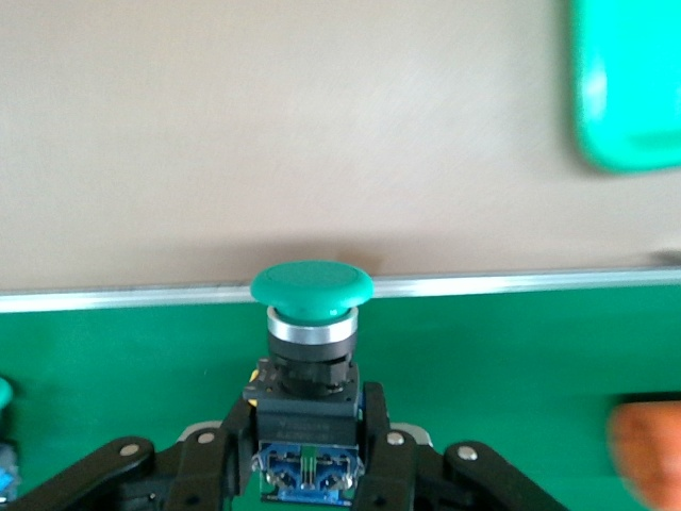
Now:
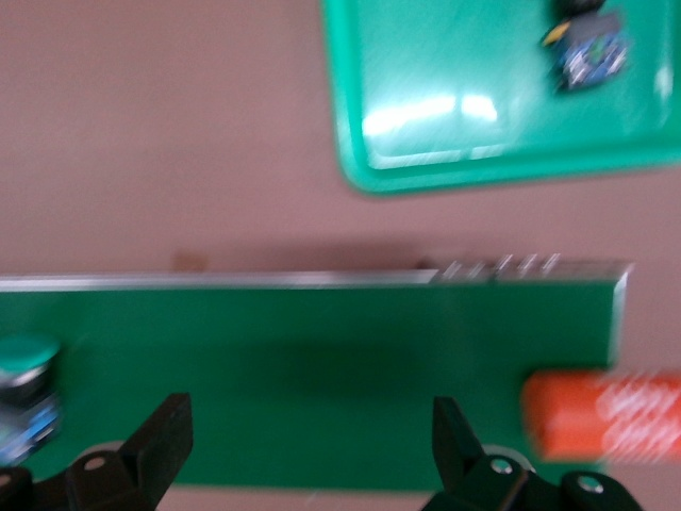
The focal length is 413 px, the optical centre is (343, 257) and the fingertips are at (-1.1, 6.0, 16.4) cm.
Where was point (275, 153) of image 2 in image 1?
[481, 123]
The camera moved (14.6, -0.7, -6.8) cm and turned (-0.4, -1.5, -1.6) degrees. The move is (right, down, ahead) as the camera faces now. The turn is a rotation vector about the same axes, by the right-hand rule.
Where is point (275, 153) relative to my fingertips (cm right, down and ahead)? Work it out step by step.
Same point in image 1: (481, 123)
Lens distortion: small
Corrected for the turn = (481, 123) rotated by (0.4, 1.5, 1.6) degrees = (497, 123)
Parallax in x = 497 - 275 = 222 px
Pixels from centre = 497 - 343 = 154 px
Depth = (focal length * move right - pixels from centre * move ahead) / parallax = (413 * 14.6 - 154 * (-6.8)) / 222 = (6029.8 - (-1047.2)) / 222 = 7077 / 222 = 31.9 cm
Right of the camera = (x - centre x) * depth / focal length = (275 - 343) * 31.9 / 413 = -5.3 cm
Down from the camera = (y - centre y) * depth / focal length = (153 - 257) * 31.9 / 413 = -8.0 cm
Offset = (right, down, depth) - fingertips = (-5.3, -8.0, 31.9) - (-1.1, 6.0, 16.4) = (-4.2, -14.0, 15.5) cm
If I closed now, would that point be between the fingertips? no
